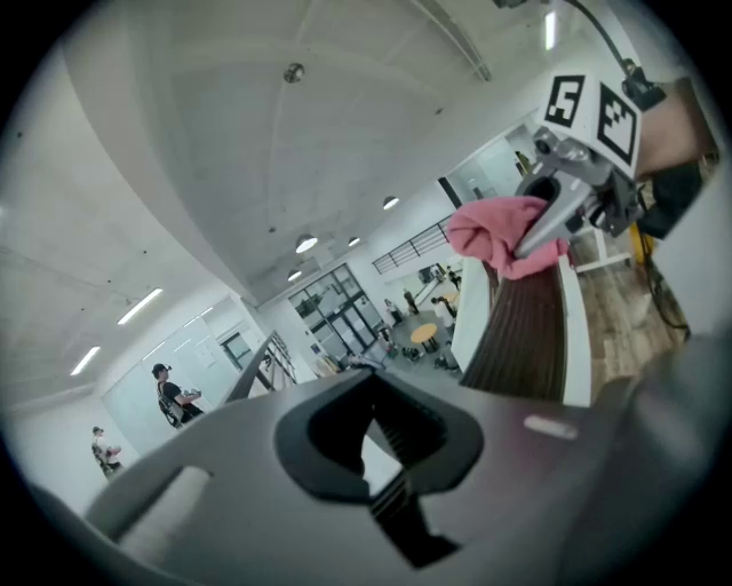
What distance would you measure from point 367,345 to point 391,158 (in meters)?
7.87

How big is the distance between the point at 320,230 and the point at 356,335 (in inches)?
198.61

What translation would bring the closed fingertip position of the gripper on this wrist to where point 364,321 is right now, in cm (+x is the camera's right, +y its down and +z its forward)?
(-13.9, 181.4, 835.3)

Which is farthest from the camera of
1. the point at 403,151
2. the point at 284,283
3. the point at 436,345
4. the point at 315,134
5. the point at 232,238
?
the point at 284,283

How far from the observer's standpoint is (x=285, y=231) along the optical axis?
4.94m

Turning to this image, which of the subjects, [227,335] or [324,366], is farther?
[324,366]

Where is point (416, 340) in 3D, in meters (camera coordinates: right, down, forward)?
(1.675, 1.908, 5.487)

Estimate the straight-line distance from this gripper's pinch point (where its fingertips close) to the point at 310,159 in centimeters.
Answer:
410.9

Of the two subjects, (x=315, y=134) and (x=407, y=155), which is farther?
(x=407, y=155)

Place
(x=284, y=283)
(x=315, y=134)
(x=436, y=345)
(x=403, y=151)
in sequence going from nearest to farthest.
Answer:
(x=315, y=134) < (x=403, y=151) < (x=436, y=345) < (x=284, y=283)

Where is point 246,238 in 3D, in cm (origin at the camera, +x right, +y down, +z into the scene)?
(-313.3, -117.3, 387.8)

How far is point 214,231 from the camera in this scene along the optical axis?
9.181 ft

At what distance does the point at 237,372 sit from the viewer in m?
3.03

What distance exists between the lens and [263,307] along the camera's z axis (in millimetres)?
5993

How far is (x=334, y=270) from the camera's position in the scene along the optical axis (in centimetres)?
820.6

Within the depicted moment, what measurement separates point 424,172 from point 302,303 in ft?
22.19

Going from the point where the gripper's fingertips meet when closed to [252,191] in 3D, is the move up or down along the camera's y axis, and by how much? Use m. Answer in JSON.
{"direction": "up", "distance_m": 1.851}

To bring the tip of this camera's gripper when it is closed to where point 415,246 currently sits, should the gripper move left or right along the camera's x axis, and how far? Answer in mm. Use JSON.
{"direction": "right", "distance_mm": 1938}

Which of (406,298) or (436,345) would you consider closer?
(436,345)

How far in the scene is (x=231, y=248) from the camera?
3749 mm

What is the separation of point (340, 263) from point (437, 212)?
489.8 cm

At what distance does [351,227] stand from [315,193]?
376.4 centimetres

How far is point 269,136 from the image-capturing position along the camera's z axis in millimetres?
1954

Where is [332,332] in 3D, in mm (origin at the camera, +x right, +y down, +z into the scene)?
(-1568, 2212, 7538)

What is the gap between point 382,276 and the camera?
29.923 feet

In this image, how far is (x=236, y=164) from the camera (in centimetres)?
198.9

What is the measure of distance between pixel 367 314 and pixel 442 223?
5.45m
